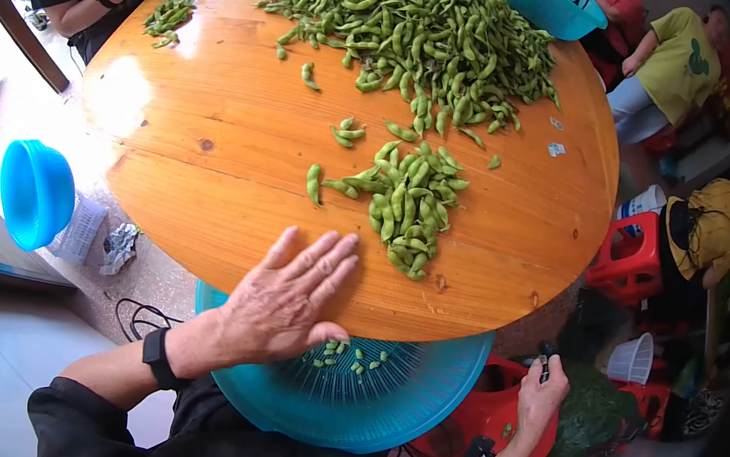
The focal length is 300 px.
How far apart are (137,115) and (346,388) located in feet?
1.775

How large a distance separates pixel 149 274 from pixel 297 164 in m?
0.936

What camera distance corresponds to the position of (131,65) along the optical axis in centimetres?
32.5

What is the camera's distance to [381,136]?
37.9cm

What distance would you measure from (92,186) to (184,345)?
1.257 metres

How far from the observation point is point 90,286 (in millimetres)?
821

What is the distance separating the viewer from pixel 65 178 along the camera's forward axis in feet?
2.021

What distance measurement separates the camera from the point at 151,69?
0.332 meters

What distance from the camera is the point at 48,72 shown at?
2.896 feet

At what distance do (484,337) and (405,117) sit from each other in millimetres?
334

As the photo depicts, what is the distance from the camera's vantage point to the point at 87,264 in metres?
0.821

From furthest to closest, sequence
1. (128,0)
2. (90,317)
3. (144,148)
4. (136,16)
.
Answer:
(90,317), (128,0), (136,16), (144,148)

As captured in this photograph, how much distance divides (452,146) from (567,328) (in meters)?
1.515

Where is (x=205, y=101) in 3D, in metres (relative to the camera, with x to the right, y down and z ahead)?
(-0.211, -0.170, 0.337)

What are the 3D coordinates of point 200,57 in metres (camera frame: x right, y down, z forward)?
(-0.243, -0.260, 0.353)

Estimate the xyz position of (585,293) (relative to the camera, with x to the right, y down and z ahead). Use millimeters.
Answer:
(1310, 406, 1391)

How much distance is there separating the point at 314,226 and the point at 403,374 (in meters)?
0.324

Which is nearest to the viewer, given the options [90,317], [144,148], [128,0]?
[144,148]

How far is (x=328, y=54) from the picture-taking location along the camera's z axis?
0.400m

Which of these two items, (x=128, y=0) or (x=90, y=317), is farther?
(x=90, y=317)

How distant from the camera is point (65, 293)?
0.780 m

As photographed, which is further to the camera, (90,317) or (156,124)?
(90,317)

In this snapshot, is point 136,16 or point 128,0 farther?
point 128,0
